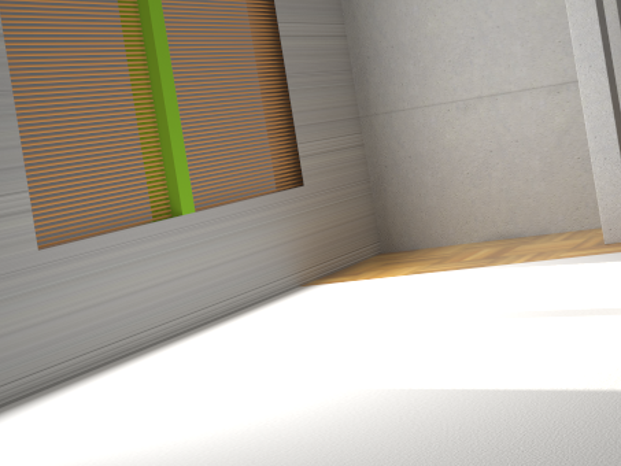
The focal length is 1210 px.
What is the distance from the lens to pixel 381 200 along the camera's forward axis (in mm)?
9542

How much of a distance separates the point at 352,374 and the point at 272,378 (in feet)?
1.35

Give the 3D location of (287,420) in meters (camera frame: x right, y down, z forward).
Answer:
(-0.08, 0.68, 4.54)

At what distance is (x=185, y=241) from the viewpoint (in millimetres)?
7273

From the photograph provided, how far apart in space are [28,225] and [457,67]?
13.3 feet

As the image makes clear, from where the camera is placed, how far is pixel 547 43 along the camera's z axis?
28.6 feet

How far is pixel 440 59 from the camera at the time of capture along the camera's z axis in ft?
30.0

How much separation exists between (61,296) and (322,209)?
2.91 metres

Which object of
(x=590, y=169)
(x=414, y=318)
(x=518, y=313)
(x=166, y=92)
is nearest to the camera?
(x=518, y=313)

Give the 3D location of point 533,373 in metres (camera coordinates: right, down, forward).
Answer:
(0.84, 0.52, 4.54)

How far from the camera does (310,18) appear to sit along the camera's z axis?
896 centimetres

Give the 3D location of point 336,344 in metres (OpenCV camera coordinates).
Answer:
(0.13, 0.53, 5.91)

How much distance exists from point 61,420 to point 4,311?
84 centimetres

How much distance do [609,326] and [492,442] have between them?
62.6 inches

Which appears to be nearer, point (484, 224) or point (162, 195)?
point (162, 195)

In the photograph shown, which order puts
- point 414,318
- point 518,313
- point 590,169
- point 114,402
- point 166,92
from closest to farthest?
point 114,402 → point 518,313 → point 414,318 → point 166,92 → point 590,169

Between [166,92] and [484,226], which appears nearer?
[166,92]

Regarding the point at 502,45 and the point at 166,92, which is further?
the point at 502,45

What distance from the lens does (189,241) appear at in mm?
7310

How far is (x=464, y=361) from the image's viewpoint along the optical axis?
4992 millimetres

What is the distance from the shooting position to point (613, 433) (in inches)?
141

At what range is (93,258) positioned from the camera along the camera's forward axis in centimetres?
652

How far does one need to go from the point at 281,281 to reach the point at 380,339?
2.43 meters
